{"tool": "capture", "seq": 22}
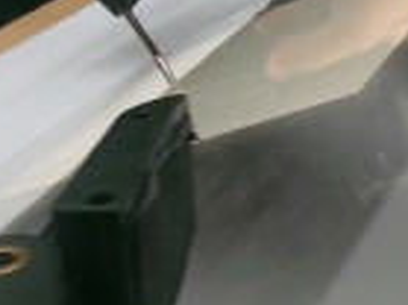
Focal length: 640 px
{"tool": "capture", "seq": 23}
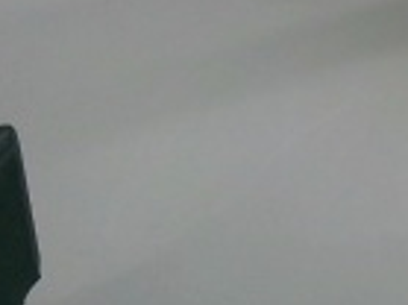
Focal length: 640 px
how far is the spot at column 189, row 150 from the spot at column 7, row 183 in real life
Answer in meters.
0.134 m

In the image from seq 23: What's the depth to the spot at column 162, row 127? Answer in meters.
0.222 m

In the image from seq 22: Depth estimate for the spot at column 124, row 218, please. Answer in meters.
0.082 m

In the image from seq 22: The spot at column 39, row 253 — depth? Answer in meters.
0.082 m

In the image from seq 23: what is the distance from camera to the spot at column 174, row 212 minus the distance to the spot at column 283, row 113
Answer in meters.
-0.040 m

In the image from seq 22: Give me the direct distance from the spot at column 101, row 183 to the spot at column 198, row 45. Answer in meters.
0.343 m

